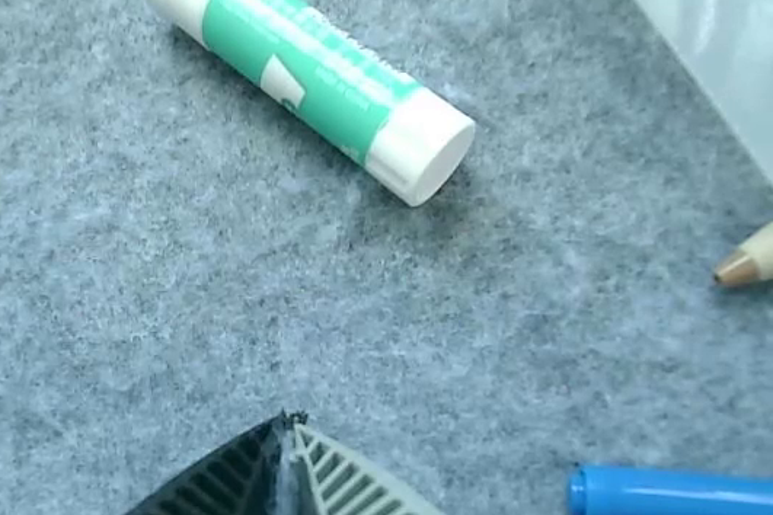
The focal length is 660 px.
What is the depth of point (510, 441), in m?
0.131
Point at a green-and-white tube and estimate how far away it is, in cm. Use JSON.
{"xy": [409, 138], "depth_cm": 12.5}
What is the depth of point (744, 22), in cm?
12.9
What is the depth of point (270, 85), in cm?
14.0
